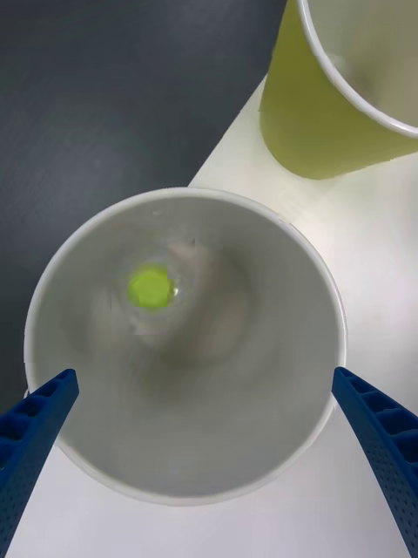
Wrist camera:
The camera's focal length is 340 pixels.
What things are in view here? There are two cups, a small bright green thing inside one of them, two blue gripper fingers, and a white surface next to a dark one.
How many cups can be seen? Two cups.
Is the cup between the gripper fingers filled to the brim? No, it is mostly empty inside.
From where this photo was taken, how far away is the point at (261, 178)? 44.3 cm
